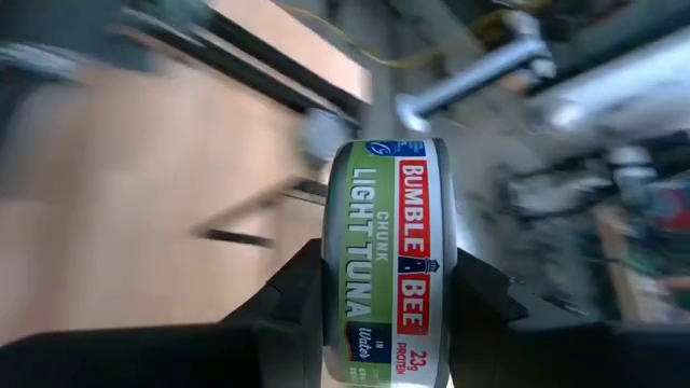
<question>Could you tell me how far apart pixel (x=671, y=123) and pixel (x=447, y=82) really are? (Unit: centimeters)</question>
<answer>Approx. 310.1 centimeters.</answer>
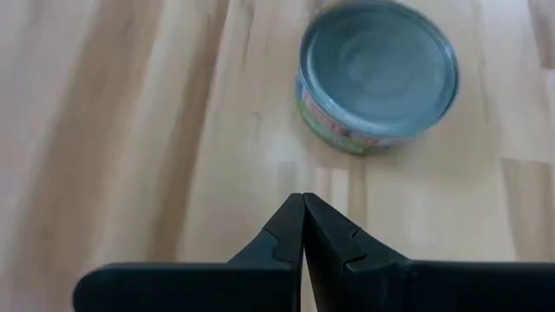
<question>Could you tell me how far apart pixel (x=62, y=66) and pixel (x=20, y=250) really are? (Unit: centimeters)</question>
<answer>Approx. 11.0 centimeters.</answer>
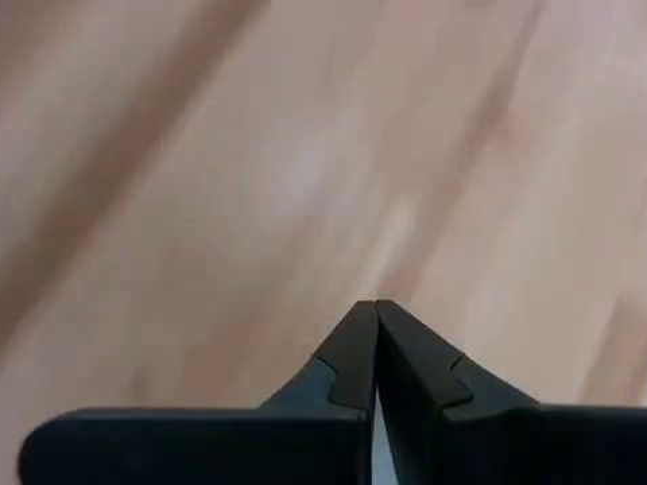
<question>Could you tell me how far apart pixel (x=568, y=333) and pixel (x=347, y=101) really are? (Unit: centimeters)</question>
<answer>Approx. 12.4 centimeters.</answer>
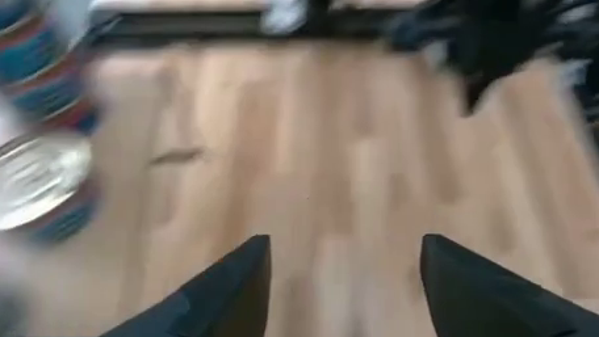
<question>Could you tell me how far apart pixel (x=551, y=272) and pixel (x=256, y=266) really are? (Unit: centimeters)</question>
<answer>Approx. 48.2 centimeters.</answer>
